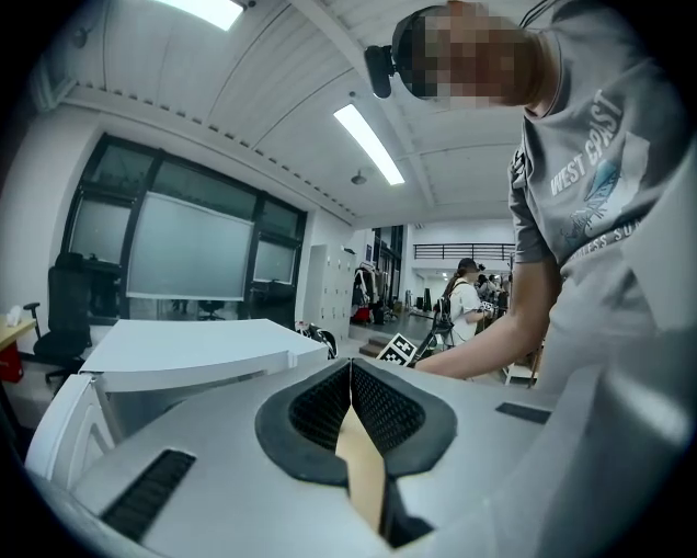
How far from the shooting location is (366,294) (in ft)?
13.445

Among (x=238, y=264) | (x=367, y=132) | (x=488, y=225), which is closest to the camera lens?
(x=367, y=132)

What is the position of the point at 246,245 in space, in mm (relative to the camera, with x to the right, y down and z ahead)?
(-1641, -543, 2375)

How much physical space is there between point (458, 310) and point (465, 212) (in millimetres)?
2268

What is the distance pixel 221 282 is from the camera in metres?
2.107

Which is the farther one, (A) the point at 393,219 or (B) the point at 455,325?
(A) the point at 393,219

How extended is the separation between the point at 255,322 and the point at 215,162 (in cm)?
256.8

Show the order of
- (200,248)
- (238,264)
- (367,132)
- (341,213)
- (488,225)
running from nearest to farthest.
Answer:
(367,132) → (200,248) → (238,264) → (341,213) → (488,225)

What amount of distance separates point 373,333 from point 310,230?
2461 millimetres

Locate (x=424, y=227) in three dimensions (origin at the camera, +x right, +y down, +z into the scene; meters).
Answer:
(2.706, -1.836, 5.411)

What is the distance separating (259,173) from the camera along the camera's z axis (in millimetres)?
2014

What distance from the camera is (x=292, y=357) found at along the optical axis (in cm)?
32.1

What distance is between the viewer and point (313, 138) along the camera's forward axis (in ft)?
5.471

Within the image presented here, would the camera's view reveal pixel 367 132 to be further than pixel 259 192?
No

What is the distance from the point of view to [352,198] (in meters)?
3.147

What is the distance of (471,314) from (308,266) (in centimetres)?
253.7

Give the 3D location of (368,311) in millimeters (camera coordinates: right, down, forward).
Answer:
(498, 811, 3989)

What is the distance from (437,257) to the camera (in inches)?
200.80

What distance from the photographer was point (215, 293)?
203.2cm

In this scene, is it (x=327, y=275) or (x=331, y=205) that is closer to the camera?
(x=327, y=275)

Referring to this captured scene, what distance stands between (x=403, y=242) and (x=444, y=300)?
4.237 meters

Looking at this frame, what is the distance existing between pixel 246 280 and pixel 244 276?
0.184 feet

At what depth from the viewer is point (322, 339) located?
1.128 metres
